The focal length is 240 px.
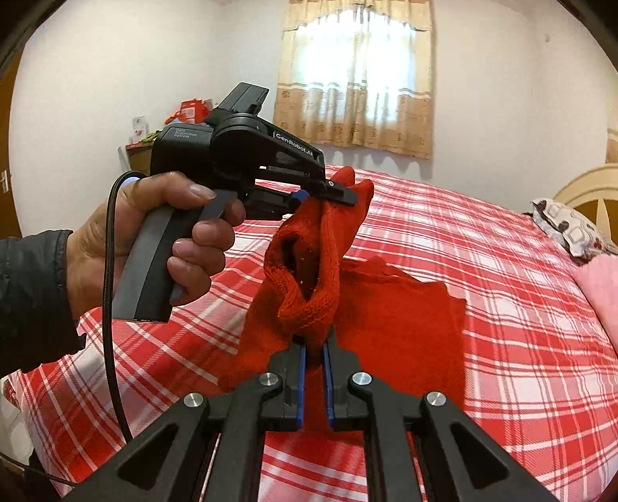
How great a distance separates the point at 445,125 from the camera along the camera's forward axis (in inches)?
62.09

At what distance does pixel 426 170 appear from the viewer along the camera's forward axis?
1.810 metres

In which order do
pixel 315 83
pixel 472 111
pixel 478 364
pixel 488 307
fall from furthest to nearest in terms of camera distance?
pixel 315 83 > pixel 472 111 > pixel 488 307 > pixel 478 364

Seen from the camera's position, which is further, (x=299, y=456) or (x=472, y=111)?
(x=472, y=111)

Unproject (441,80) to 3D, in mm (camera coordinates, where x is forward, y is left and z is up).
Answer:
(1411, -1086, 1439)

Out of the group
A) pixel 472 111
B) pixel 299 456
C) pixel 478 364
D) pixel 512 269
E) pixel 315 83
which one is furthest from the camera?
pixel 315 83

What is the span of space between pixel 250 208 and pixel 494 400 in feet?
0.943

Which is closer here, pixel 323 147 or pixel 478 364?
pixel 478 364

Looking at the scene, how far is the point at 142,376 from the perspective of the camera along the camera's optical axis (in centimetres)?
14.7

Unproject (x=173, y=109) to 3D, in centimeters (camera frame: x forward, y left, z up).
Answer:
(180.0, 131.8, 141.2)

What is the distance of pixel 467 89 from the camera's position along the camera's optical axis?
1342mm

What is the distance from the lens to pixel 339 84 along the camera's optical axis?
173.2 cm

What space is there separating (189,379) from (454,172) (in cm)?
218.2

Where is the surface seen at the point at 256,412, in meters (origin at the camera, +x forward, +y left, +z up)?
(0.058, 0.015, -0.047)

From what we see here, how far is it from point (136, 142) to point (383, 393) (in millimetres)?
2215

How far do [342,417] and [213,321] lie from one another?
7.41 inches

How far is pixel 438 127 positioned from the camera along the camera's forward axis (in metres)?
1.610

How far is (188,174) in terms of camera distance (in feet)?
0.434

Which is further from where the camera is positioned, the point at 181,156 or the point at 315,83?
the point at 315,83

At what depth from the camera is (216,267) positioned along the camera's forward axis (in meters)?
0.148

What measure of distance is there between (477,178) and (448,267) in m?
1.882

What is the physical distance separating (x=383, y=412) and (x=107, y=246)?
0.142 m

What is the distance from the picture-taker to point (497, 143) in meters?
1.416
